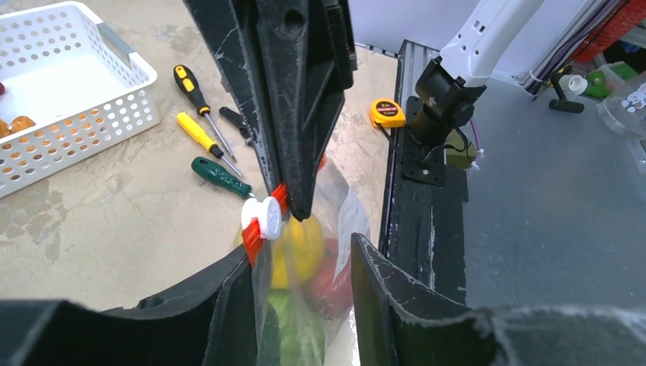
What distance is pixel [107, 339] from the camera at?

About 3.9 centimeters.

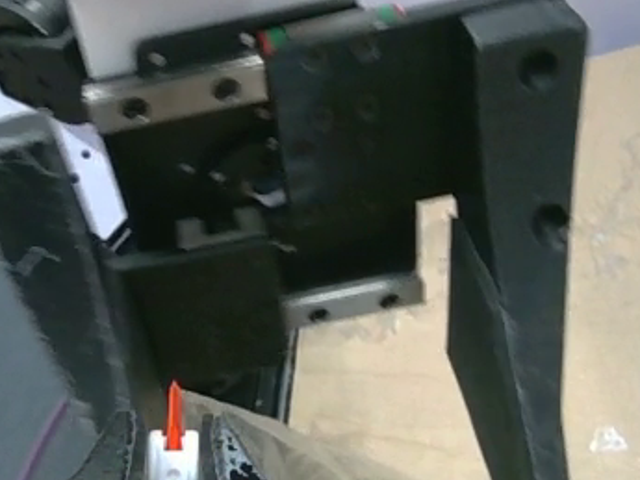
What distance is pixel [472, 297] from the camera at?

About 18.1 centimeters.

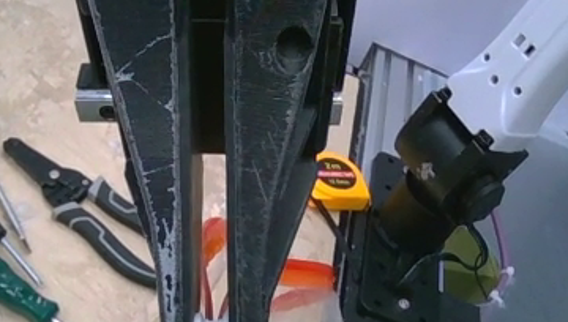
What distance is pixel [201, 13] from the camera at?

About 16.1 centimeters.

